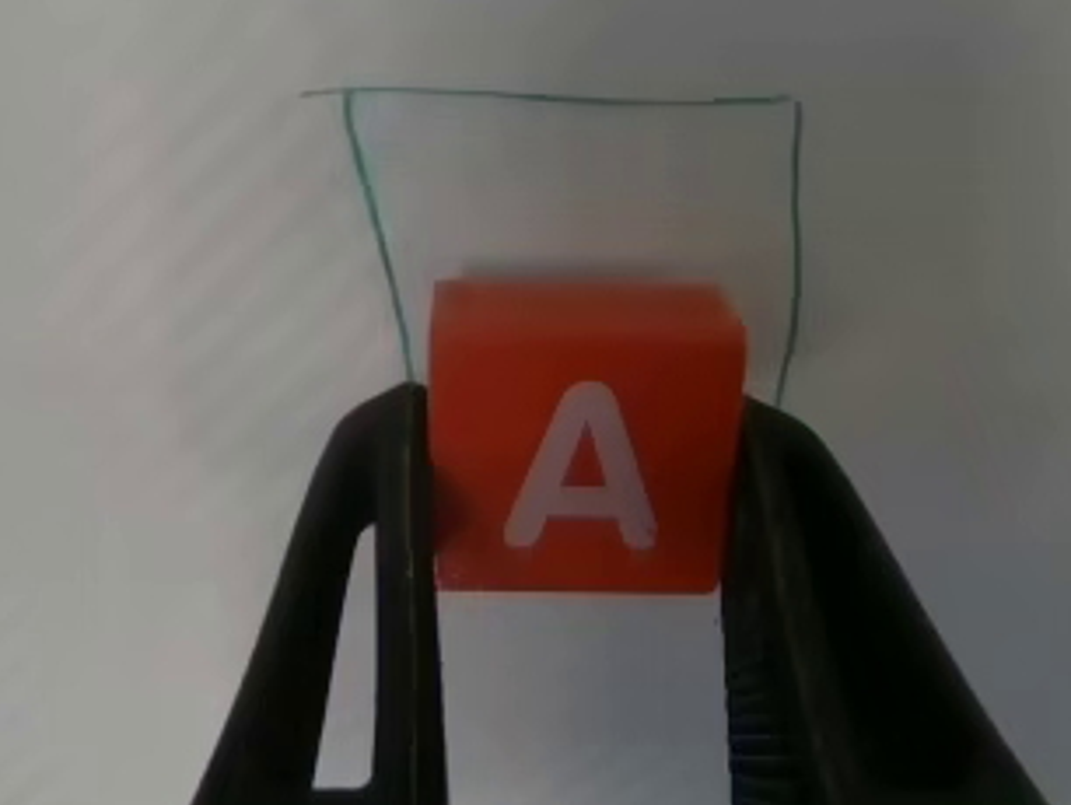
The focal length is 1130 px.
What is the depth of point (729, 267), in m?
0.13
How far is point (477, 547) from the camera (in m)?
0.11
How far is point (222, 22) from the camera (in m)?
0.12
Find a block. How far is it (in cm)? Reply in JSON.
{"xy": [582, 376], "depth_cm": 10.5}
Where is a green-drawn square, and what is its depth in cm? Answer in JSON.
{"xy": [561, 106], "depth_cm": 11.9}
